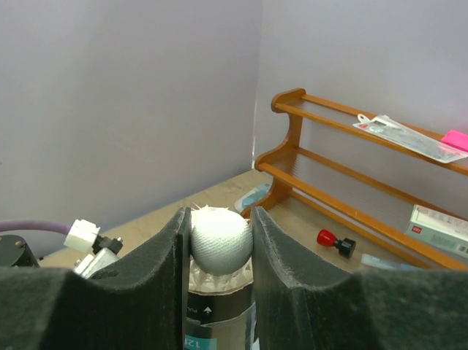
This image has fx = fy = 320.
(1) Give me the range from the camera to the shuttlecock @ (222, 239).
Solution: Its depth is about 0.124 metres.
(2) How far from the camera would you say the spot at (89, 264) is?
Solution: Maybe 0.200 metres.
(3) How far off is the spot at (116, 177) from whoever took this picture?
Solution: 0.767 metres or so.
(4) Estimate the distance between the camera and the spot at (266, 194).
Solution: Approximately 0.820 metres.
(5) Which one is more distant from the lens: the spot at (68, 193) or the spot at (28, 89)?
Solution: The spot at (68, 193).
